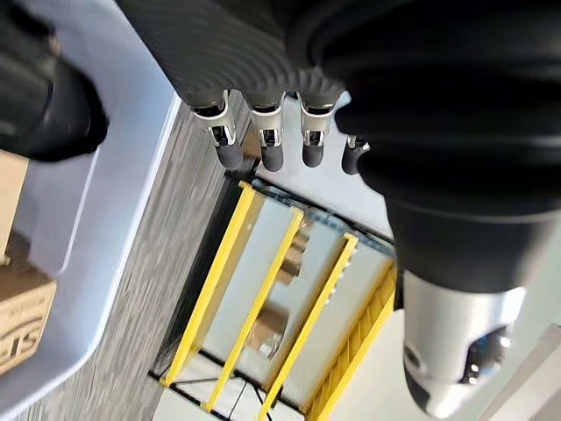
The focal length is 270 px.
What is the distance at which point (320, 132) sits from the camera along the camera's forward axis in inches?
7.37

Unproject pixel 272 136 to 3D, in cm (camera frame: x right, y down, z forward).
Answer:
(-1.0, -6.7, 20.3)

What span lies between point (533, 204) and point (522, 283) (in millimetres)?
30

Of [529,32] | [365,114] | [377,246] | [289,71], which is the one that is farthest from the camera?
[377,246]

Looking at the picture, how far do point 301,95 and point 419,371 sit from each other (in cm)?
13.2

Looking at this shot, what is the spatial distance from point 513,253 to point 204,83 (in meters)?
0.120

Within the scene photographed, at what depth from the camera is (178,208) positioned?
128.1 cm

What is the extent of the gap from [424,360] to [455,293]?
0.040 metres

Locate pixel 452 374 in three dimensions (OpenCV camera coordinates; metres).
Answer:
(0.065, 0.058, 0.108)

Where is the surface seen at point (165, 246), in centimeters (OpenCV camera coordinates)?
(-58.7, 9.9, 133.8)

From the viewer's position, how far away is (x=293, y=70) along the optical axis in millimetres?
98

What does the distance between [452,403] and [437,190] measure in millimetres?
109

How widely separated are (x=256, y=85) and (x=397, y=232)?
0.079m

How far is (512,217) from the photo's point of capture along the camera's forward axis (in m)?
0.061

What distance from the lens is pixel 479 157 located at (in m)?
0.060

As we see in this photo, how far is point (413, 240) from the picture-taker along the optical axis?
8.0 cm

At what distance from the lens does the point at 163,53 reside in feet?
0.328

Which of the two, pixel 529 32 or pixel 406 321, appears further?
pixel 406 321

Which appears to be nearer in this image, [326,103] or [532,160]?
[532,160]

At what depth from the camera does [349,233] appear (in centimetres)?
140.7

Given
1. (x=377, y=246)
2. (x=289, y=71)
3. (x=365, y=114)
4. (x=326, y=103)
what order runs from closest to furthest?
(x=365, y=114), (x=289, y=71), (x=326, y=103), (x=377, y=246)

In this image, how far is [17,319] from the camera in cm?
32.6
